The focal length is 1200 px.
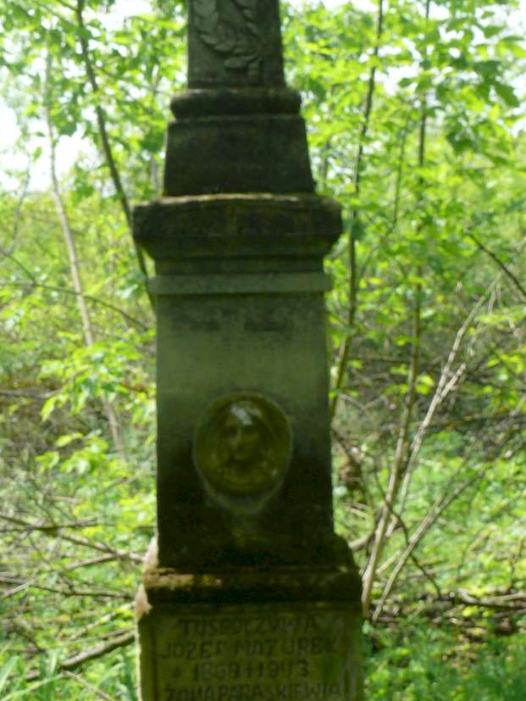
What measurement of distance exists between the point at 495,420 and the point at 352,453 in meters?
0.86

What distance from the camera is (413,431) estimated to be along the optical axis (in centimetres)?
669

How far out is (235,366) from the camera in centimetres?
378

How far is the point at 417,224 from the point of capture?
5.44 metres

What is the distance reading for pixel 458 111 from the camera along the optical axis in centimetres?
537

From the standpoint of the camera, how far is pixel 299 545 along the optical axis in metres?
3.77

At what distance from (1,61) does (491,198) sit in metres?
2.75

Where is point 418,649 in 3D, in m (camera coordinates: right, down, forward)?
(0.75, 1.44, 5.75)

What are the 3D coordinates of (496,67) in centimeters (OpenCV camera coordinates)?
(97, -117, 508)

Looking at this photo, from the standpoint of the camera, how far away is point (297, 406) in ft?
12.4

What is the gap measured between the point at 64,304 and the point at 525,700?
18.1ft

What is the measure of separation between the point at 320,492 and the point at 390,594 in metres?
2.89

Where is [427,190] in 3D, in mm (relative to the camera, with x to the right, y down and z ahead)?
(719, -700, 5328)

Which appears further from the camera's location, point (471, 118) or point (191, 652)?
point (471, 118)

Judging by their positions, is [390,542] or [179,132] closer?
[179,132]

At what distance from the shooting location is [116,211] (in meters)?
7.97

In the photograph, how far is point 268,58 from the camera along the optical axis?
3.97 metres

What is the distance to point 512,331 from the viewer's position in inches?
249

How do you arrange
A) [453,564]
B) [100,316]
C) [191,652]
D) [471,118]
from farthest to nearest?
[100,316] → [453,564] → [471,118] → [191,652]

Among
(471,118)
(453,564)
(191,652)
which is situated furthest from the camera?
(453,564)

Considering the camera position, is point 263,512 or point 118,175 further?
point 118,175

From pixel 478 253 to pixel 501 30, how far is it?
1109 mm

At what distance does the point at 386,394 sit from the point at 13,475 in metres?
2.66
